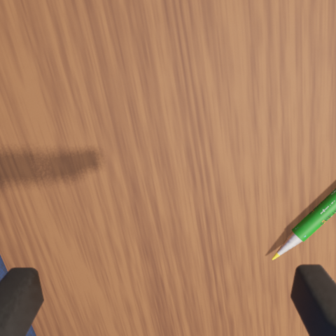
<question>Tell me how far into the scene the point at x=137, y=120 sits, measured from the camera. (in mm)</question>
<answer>about 238 millimetres</answer>
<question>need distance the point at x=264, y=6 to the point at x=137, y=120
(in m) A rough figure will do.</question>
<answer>about 0.13 metres</answer>
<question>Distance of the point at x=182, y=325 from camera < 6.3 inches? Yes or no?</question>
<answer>no</answer>
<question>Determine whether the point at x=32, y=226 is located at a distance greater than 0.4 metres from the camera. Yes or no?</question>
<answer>no</answer>
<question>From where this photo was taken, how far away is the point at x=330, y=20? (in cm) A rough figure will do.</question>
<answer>about 21 centimetres</answer>
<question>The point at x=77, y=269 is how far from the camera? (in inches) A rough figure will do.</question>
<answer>about 11 inches</answer>
